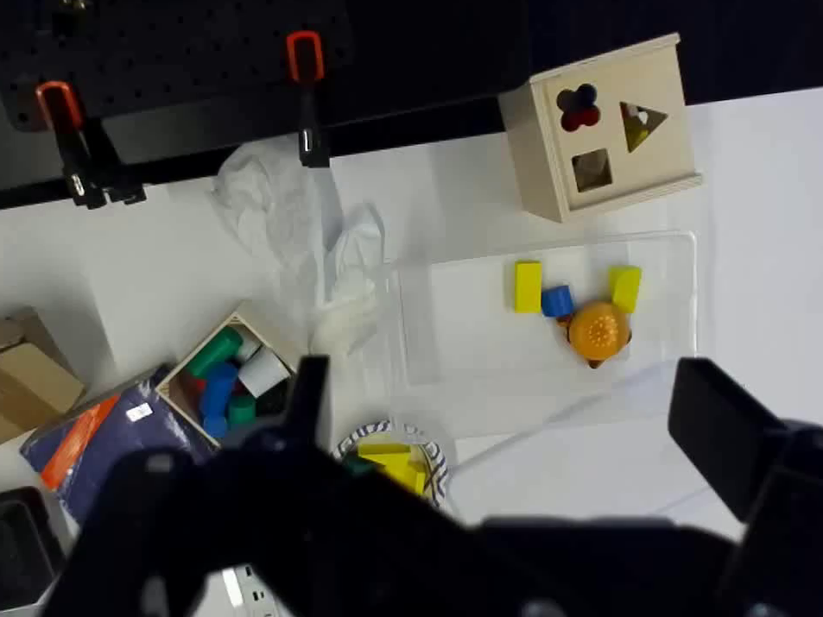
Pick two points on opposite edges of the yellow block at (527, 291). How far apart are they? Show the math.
Real span: about 6.1 cm
Opposite edges: (527, 261), (527, 312)
Span in pixels = 312 - 261 = 51 px
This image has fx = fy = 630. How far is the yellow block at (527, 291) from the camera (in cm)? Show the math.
Distance = focal length * real span / span in pixels = 630 * 6.1 / 51 = 75.4 cm
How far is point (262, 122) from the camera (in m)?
0.561
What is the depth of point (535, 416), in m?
0.803
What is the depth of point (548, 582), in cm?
7.4
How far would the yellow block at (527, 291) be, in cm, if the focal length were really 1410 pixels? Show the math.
Distance = focal length * real span / span in pixels = 1410 * 6.1 / 51 = 168.6 cm
